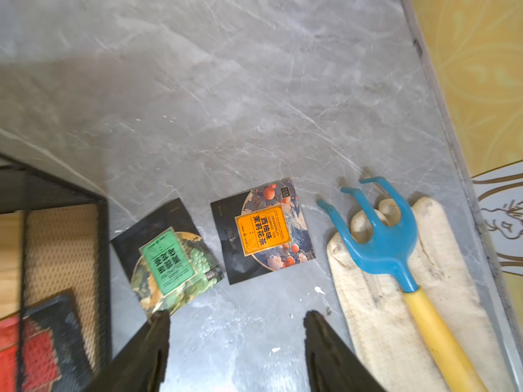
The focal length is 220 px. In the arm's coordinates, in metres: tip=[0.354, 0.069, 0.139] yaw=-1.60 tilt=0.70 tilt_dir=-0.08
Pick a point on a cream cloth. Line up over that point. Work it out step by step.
Cream cloth: at (390, 347)
Spot straight below the gripper: (228, 284)
Offset right in the picture ≈ 0.159 m
Offset up in the picture ≈ -0.054 m
Picture right, in the arm's axes = (cos(yaw), sin(yaw)) = (cos(-1.60), sin(-1.60)) = (-0.029, -1.000)
Picture up, in the arm's axes = (-sin(yaw), cos(yaw)) = (1.000, -0.029)
Move = offset right × picture right + offset up × picture up = 0.159 × (-0.029, -1.000) + (-0.054) × (1.000, -0.029) = (-0.059, -0.157) m
Goal = tip + move = (0.354, 0.069) + (-0.059, -0.157) = (0.295, -0.088) m
Length of the move = √((-0.059)² + (-0.157)²) = 0.168 m
Lined up to begin with (within 0.02 m)? 0.168 ≥ 0.02, so no
